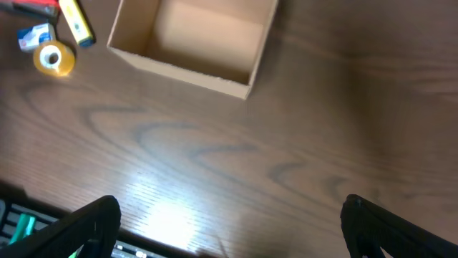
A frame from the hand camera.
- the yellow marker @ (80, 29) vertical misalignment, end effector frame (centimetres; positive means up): 6.1
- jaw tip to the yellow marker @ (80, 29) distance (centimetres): 41.6
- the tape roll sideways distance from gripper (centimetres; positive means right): -28.9
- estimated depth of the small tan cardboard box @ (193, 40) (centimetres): 38.9
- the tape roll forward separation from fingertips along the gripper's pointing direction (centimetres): 32.1
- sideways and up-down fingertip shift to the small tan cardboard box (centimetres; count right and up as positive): -5.8, 4.3
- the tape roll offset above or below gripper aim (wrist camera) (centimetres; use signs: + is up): 2.3
